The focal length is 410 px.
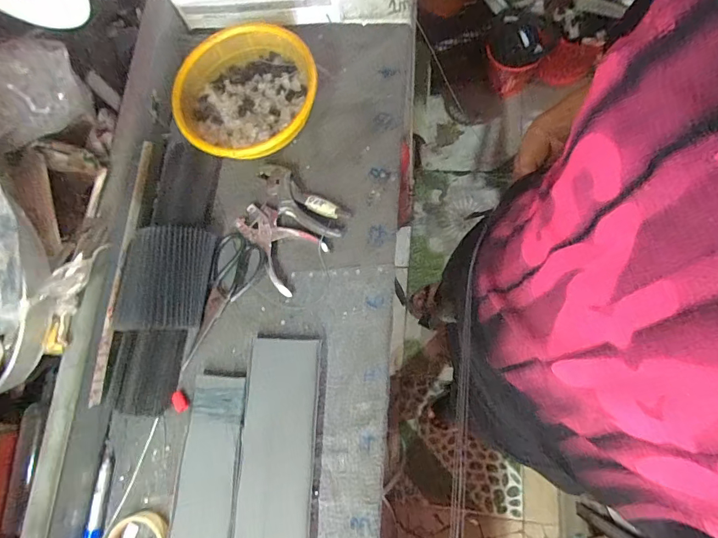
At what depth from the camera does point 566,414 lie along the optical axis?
0.343 m

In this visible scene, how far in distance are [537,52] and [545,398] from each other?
1.496 meters

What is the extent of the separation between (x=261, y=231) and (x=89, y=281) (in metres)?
0.256

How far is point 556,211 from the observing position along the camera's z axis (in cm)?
30.5

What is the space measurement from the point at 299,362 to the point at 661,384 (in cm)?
45.3

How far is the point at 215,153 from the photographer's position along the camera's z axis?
0.630m

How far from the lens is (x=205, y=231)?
64.8cm

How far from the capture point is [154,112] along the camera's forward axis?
0.694 meters

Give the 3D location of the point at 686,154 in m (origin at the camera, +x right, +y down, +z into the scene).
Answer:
(0.153, -0.054, 0.201)

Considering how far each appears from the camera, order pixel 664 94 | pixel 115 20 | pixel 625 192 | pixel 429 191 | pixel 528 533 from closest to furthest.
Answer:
pixel 664 94 → pixel 625 192 → pixel 115 20 → pixel 528 533 → pixel 429 191

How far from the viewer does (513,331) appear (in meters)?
0.360

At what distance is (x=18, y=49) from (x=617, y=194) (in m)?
0.712

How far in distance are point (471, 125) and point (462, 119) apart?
0.134 feet

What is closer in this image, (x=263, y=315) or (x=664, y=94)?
(x=664, y=94)

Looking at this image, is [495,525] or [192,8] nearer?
[192,8]

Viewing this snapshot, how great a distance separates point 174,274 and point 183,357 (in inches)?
4.95

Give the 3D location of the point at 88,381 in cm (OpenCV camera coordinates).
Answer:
(-38.8, 16.1, 57.4)

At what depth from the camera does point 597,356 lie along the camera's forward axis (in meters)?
0.269

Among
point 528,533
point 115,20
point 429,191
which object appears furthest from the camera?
point 429,191

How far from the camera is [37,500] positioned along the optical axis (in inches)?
20.41

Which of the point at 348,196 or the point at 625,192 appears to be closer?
the point at 625,192

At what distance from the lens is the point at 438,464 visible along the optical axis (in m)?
1.321

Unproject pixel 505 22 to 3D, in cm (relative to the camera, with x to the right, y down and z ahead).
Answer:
(50.2, -85.4, 145.8)
